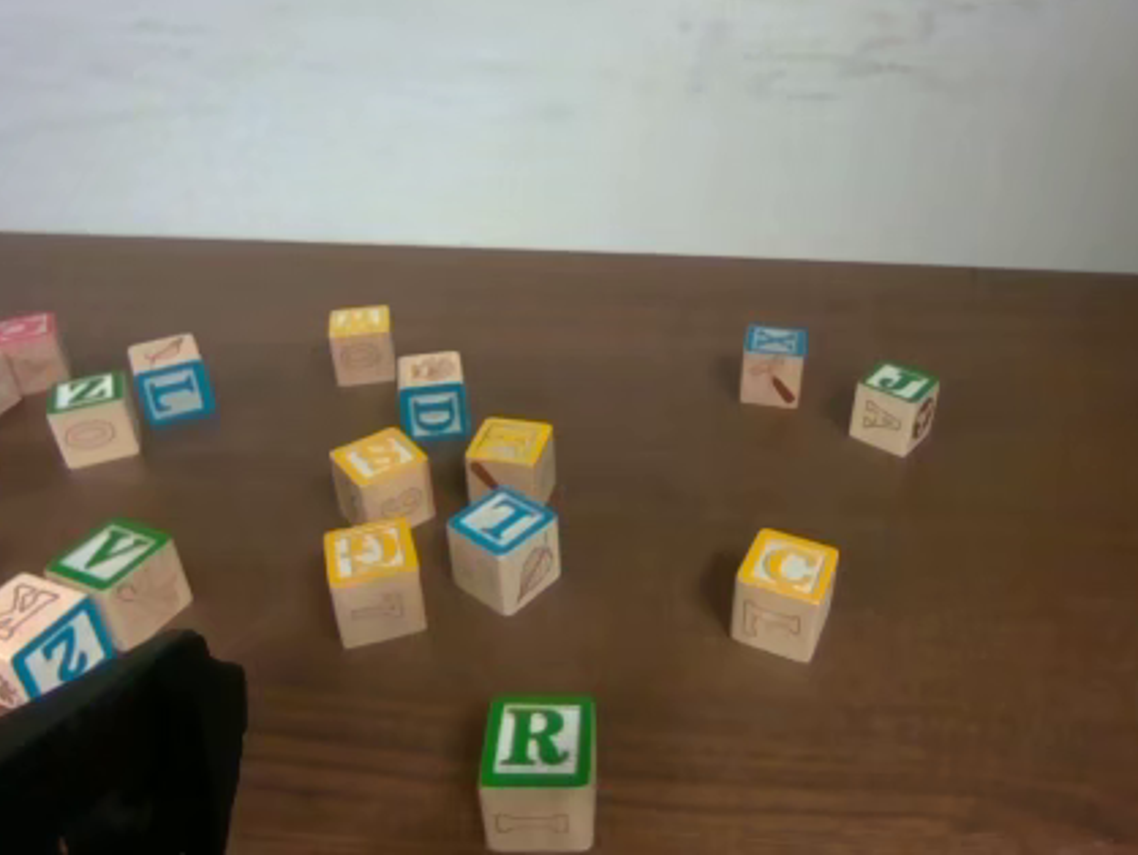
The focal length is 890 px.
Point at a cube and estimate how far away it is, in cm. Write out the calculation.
Pixel: (785, 581)
Edges: (767, 649), (799, 536)
Span in pixels = sqrt((799 - 767)**2 + (649 - 536)**2) = 117 px
Physical span ~ 4.1 cm
Distance from the camera = focal length * physical span / span in pixels = 890 * 4.1 / 117 = 31.2 cm
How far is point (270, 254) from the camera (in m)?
0.621
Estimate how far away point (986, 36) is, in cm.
54.6
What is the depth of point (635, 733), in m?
0.285
